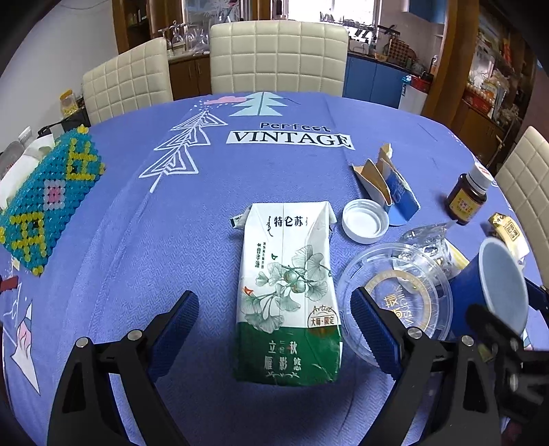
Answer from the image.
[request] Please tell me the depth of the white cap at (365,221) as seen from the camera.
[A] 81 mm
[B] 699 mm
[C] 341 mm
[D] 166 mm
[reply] D
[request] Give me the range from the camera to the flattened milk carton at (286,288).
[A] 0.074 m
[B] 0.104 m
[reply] B
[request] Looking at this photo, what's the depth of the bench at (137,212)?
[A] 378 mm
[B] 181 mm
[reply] B
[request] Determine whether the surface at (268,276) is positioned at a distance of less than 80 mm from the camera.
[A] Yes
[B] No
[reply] B
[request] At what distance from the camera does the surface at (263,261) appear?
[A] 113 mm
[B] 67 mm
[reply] A
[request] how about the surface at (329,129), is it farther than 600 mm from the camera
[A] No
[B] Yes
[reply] A
